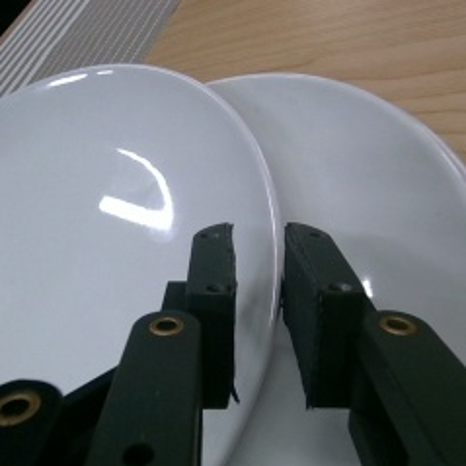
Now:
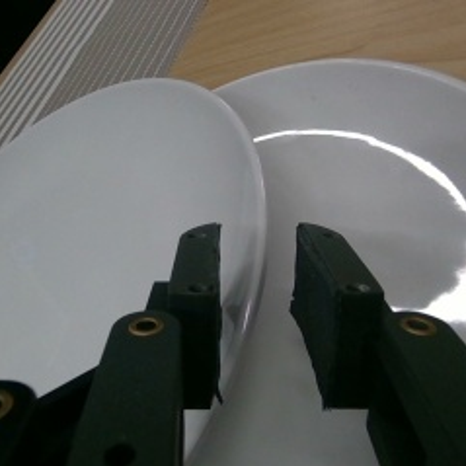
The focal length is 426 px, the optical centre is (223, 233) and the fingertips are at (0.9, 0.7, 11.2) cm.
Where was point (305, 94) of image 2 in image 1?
[249, 105]
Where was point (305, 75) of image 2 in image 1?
[250, 87]
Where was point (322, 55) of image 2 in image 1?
[275, 68]
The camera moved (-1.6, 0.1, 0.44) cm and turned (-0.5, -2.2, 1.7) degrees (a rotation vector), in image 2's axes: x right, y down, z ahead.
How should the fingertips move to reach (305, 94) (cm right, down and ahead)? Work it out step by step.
Match in image 1: (249, 105)
Lens distortion: small
Corrected for the turn = (249, 105) rotated by (0.5, 2.2, -1.7) degrees = (262, 100)
Parallax in x = 262 - 305 = -43 px
Pixels from centre = 262 - 223 = 39 px
Depth = (focal length * move right - pixels from centre * move ahead) / parallax = (426 * (-1.6) - 39 * 0.44) / (-43) = (-681.6 - 17.16) / (-43) = -698.76 / (-43) = 16.3 cm
Right of the camera = (x - centre x) * depth / focal length = (305 - 223) * 16.3 / 426 = 3.1 cm
Down from the camera = (y - centre y) * depth / focal length = (94 - 233) * 16.3 / 426 = -5.3 cm
From the fingertips = (right, down, depth) - fingertips = (3.1, -5.3, 16.3) - (0.9, 0.7, 11.2) = (2.2, -6.0, 5.1) cm
If I closed now, would that point be between the fingertips? no
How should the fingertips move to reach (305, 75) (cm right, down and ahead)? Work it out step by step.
Match in image 1: (250, 87)
Lens distortion: small
Corrected for the turn = (250, 87) rotated by (0.5, 2.2, -1.7) degrees = (262, 81)
Parallax in x = 262 - 305 = -43 px
Pixels from centre = 262 - 223 = 39 px
Depth = (focal length * move right - pixels from centre * move ahead) / parallax = (426 * (-1.6) - 39 * 0.44) / (-43) = (-681.6 - 17.16) / (-43) = -698.76 / (-43) = 16.3 cm
Right of the camera = (x - centre x) * depth / focal length = (305 - 223) * 16.3 / 426 = 3.1 cm
Down from the camera = (y - centre y) * depth / focal length = (75 - 233) * 16.3 / 426 = -6.0 cm
From the fingertips = (right, down, depth) - fingertips = (3.1, -6.0, 16.3) - (0.9, 0.7, 11.2) = (2.2, -6.7, 5.1) cm
If I closed now, would that point be between the fingertips? no
